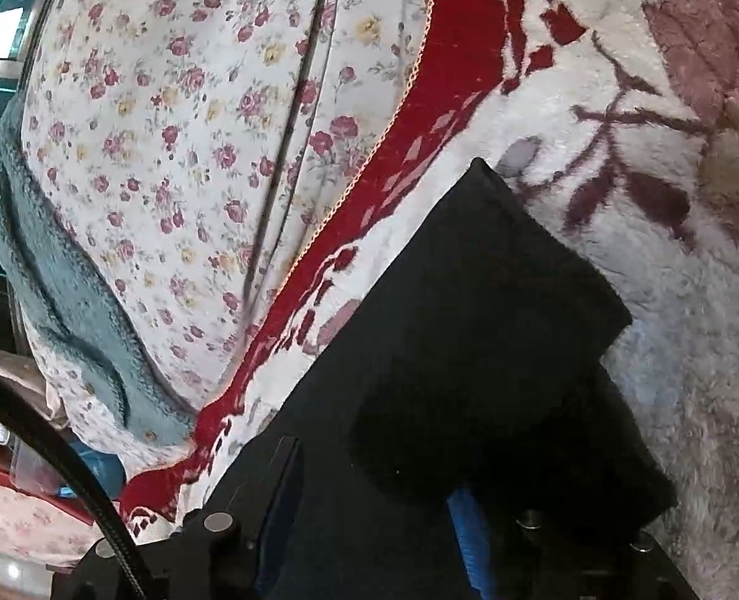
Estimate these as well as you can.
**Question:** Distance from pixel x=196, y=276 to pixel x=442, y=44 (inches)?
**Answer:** 14.8 inches

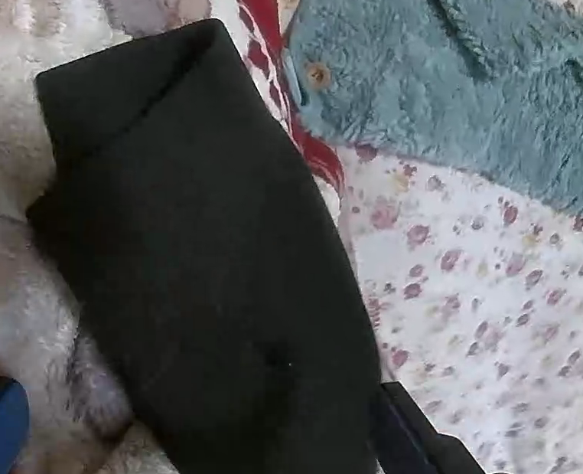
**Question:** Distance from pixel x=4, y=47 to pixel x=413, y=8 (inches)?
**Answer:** 16.7 inches

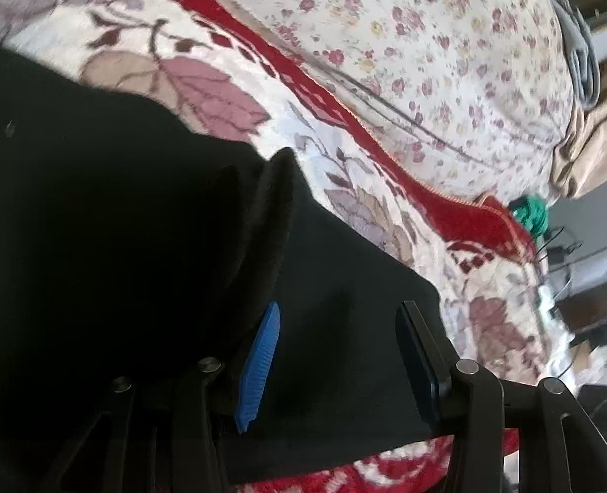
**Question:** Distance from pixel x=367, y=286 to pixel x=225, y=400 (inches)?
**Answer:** 4.5 inches

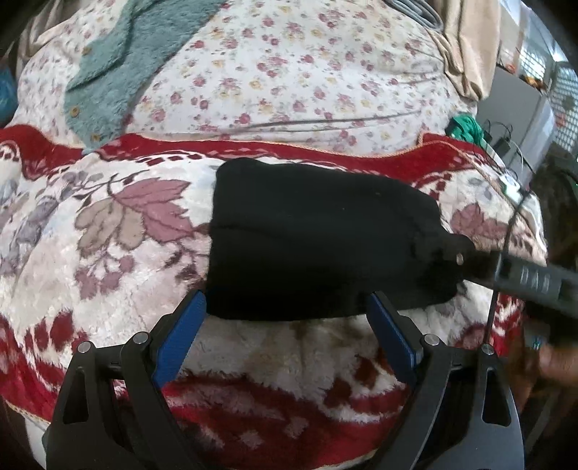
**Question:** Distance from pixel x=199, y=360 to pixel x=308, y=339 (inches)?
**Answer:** 3.1 inches

